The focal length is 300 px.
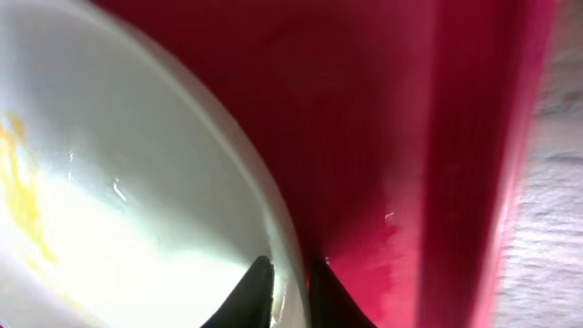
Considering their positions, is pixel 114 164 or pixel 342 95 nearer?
pixel 342 95

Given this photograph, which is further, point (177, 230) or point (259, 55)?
point (177, 230)

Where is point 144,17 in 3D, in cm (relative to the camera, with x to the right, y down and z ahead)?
(-4.1, -4.1, 8.3)

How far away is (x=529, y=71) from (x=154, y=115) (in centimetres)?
10.9

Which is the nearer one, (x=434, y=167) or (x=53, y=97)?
(x=434, y=167)

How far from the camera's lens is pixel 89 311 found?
0.491 ft

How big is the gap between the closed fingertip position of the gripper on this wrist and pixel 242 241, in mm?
25

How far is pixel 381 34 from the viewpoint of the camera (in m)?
0.074

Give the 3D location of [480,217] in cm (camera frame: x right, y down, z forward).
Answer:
(5.5, 1.6, 8.4)

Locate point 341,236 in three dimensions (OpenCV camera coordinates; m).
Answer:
(0.018, 0.025, 0.101)

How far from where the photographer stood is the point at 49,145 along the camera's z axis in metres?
0.119

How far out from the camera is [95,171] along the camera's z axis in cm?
12.0

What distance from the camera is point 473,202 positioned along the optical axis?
0.084 metres

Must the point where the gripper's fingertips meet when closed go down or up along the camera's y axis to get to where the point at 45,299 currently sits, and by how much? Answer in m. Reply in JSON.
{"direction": "down", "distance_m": 0.036}

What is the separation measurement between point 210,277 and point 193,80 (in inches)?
3.15

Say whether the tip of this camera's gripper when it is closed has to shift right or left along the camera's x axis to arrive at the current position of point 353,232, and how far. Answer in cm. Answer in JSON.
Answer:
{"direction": "right", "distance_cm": 2.2}

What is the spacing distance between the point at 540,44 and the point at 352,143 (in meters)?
0.047

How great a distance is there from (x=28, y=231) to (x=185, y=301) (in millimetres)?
84

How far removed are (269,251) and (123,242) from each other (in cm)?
6.9

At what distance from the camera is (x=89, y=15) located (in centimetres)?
8.8

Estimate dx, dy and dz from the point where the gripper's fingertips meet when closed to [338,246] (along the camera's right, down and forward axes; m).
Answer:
(0.017, -0.006, 0.008)

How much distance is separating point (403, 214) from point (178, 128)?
0.263 feet

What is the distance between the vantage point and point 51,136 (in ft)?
0.384

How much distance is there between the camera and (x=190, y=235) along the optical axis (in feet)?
0.389

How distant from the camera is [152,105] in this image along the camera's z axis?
0.102 m
